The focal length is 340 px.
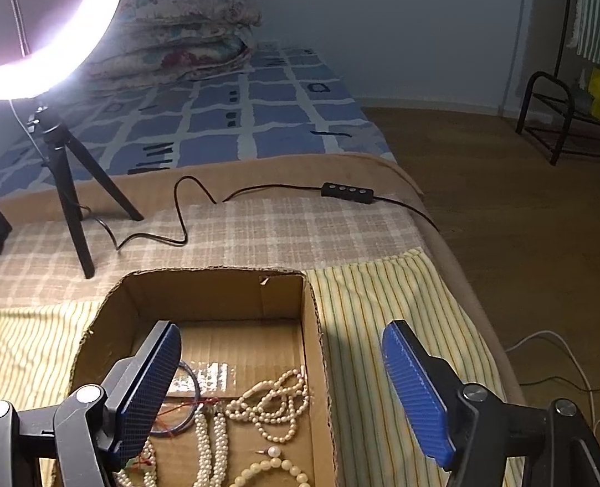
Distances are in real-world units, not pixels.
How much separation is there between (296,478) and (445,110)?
6.084 ft

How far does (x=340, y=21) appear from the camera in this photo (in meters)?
1.30

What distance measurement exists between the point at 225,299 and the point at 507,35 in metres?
1.96

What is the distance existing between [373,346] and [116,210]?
1.258 feet

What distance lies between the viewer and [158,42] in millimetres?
839

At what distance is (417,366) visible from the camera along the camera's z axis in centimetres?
9.2

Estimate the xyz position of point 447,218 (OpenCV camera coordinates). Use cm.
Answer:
(45.0, -7.4, 96.7)

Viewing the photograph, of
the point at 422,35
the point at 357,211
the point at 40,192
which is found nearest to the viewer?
the point at 357,211

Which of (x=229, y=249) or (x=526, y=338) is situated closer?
(x=229, y=249)

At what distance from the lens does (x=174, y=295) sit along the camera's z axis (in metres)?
0.28

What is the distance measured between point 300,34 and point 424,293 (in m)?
1.41

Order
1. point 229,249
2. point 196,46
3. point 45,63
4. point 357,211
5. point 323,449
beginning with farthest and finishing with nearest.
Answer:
point 196,46, point 357,211, point 229,249, point 45,63, point 323,449

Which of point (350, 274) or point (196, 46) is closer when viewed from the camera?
point (350, 274)

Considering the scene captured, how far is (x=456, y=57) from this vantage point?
1.43m

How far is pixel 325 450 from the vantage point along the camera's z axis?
18.3cm

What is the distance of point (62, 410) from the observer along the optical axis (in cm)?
6.2

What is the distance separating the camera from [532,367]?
581 millimetres

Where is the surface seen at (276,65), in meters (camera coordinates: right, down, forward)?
(-0.075, -0.618, 1.066)

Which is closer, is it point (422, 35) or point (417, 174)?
point (417, 174)

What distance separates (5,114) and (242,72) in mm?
779

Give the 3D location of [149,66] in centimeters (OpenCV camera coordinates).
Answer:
(-46.2, -55.3, 88.4)

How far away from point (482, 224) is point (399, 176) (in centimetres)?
60.5

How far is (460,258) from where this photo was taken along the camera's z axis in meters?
0.84
